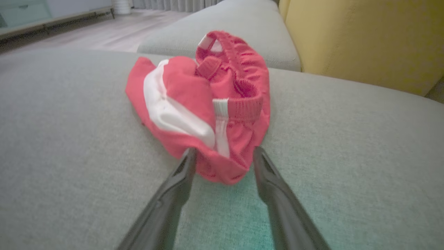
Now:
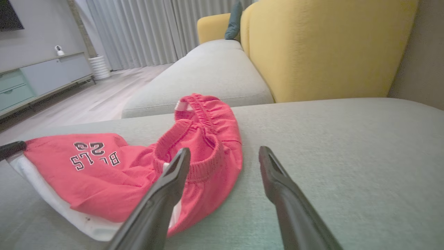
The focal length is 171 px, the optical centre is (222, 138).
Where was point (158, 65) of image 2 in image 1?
[182, 11]
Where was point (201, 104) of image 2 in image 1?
[232, 44]
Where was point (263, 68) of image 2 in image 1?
[298, 35]
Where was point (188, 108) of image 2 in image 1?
[212, 48]
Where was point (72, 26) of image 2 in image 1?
out of view
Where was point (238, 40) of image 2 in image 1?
[276, 1]
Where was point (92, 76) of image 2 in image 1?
[111, 9]
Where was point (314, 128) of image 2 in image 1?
[346, 104]
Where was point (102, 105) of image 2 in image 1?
[118, 42]
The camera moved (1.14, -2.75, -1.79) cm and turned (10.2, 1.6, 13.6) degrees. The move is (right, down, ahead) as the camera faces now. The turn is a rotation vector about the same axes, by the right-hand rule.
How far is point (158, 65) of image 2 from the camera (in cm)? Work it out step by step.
In image 1: (182, 11)
Lens distortion: small
Corrected for the turn = (182, 11) rotated by (-10.2, -1.6, -13.6) degrees = (158, 64)
Parallax in y = 64 - 65 = -1 px, too small to triangulate
Depth by eye ~ 355.0 cm
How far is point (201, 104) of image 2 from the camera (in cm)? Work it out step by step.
In image 1: (232, 44)
Lens distortion: small
Corrected for the turn = (232, 44) rotated by (-10.2, -1.6, -13.6) degrees = (209, 81)
Parallax in y = 81 - 104 = -23 px
Pixels from centre = 81 - 138 = -57 px
Depth = (focal length * move down - pixels from centre * move ahead) / parallax = (171 * (-2.75) - (-57) * (-1.79)) / (-23) = (-470.25 - 102.03) / (-23) = -572.28 / (-23) = 24.9 cm
